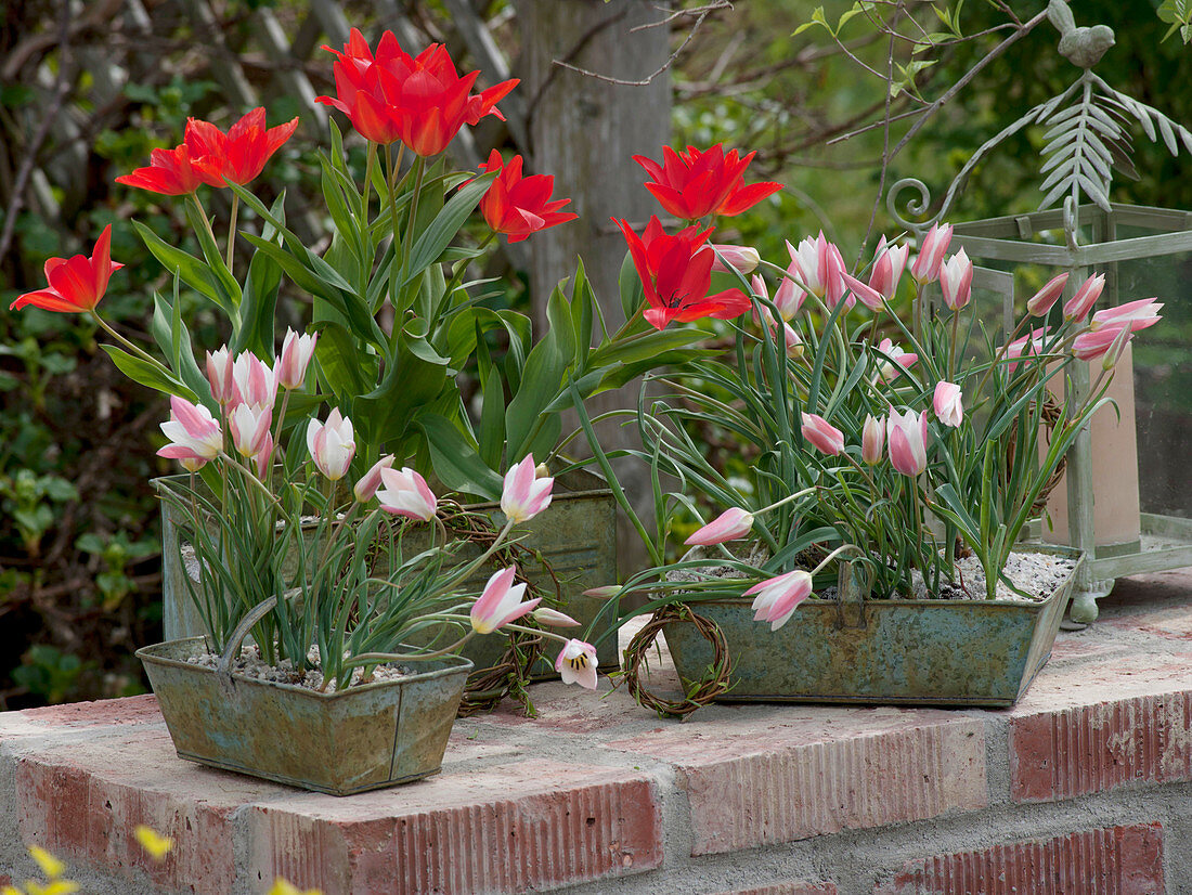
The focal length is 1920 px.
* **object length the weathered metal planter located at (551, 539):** 0.38 metres
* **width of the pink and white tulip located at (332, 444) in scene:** 0.03 metres
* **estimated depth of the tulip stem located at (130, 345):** 1.47 metres
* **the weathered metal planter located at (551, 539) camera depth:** 1.60 metres
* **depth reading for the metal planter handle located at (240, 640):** 1.33 metres
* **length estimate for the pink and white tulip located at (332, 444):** 0.05 metres
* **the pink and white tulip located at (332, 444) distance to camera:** 1.31 metres
